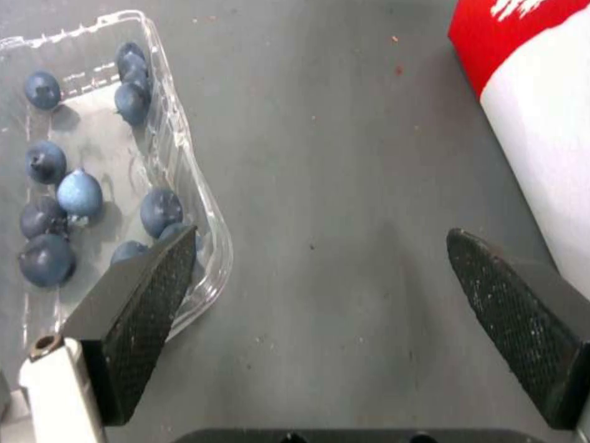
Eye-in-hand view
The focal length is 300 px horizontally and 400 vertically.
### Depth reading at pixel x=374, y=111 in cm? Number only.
20.5

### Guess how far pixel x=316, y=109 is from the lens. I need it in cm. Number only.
20.8

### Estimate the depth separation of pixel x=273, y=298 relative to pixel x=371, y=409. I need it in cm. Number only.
2.4

